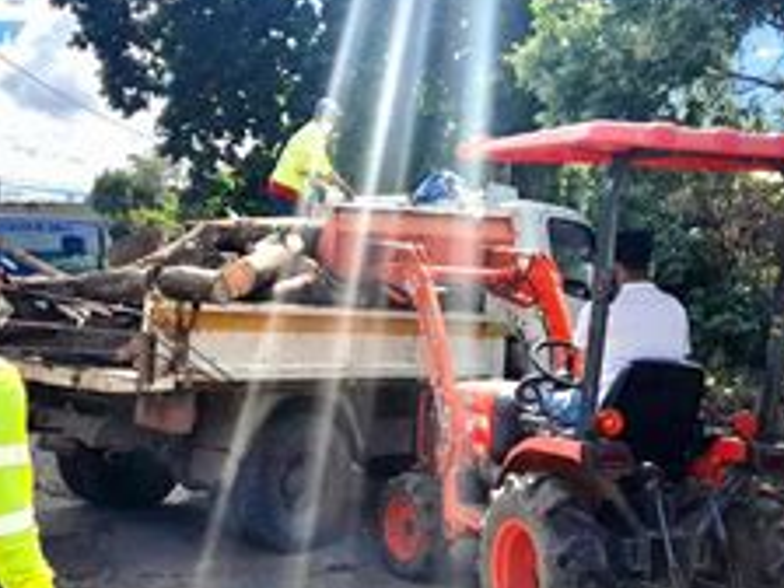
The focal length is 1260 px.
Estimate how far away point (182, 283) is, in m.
7.117
